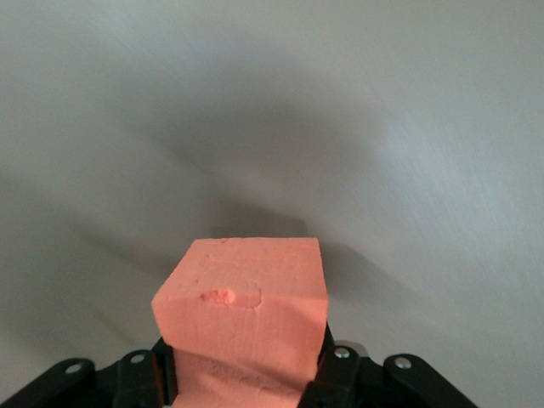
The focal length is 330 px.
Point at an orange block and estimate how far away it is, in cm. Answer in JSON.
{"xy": [240, 308], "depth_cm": 11.3}
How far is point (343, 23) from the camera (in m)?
0.170
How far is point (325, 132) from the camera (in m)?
0.181
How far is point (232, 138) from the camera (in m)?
0.191
